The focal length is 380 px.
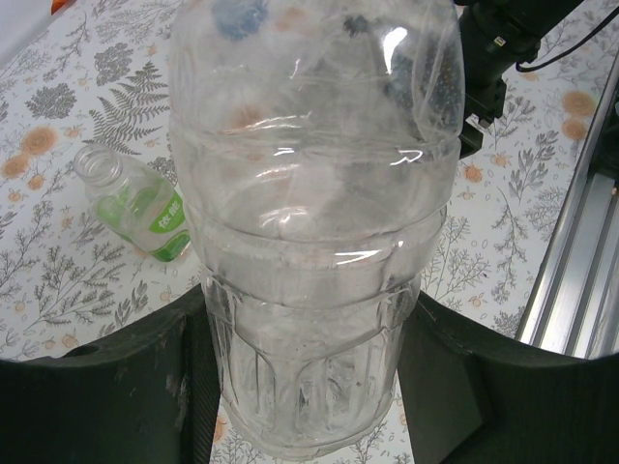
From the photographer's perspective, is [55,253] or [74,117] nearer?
[55,253]

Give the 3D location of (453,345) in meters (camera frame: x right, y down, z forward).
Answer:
(0.031, 0.024, 0.079)

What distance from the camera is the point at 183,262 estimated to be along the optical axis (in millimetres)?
396

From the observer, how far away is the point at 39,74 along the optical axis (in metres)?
0.496

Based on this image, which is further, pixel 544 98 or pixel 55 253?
pixel 544 98

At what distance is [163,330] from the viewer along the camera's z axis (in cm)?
8.8

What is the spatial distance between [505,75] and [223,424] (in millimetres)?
516

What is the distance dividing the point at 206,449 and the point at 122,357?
63 mm

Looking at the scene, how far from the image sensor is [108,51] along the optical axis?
0.508 metres

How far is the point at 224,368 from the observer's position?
0.370 feet

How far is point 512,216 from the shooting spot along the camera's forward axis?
407mm

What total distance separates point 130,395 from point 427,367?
6.9cm

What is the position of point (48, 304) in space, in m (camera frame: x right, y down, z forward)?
(-0.262, 0.073, 0.383)

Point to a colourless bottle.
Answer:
(309, 145)

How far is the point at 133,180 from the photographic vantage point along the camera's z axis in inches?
10.99

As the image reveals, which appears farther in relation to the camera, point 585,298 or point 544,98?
point 544,98

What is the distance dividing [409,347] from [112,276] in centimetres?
36.3

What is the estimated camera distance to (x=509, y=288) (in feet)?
1.243
